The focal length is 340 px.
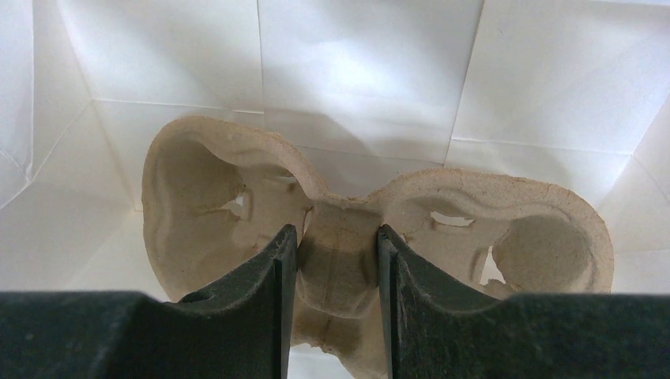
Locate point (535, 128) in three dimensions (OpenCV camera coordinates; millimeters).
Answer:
(96, -33, 169)

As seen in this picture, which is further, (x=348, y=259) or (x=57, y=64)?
(x=57, y=64)

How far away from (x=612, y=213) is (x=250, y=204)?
206mm

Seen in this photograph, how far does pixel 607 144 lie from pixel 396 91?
0.110m

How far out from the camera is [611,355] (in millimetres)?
30

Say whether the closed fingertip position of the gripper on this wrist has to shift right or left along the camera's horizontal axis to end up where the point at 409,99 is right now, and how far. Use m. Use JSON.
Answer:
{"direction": "right", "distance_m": 0.035}

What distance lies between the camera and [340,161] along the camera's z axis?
0.191 metres

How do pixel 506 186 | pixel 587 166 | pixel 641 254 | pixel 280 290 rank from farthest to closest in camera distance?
pixel 641 254 > pixel 587 166 > pixel 506 186 > pixel 280 290

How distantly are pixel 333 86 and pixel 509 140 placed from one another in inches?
3.68

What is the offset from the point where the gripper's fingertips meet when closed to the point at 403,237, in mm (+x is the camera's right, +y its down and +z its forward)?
(32, 5, 17)

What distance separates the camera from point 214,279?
189 millimetres

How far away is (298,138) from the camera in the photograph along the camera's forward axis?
0.186 meters

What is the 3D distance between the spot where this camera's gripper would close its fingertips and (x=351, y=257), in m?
0.017

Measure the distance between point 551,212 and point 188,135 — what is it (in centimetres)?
15.3

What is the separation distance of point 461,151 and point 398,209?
0.059 m

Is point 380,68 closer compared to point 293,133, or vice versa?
point 380,68

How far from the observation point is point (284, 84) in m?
0.170

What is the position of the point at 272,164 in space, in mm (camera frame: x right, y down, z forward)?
(-29, -13, 147)

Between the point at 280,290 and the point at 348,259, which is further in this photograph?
the point at 348,259

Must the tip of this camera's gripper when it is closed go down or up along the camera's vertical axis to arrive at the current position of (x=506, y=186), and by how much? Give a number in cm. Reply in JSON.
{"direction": "up", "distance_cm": 1.8}

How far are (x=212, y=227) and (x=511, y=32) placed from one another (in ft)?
0.577

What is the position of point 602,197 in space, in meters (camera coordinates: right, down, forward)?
(0.143, 0.001, 0.186)

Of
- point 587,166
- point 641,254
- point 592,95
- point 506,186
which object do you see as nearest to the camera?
point 506,186

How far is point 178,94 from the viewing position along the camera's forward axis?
0.587 feet

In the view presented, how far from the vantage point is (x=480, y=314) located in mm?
42

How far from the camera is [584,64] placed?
15.0cm

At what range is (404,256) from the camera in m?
0.103
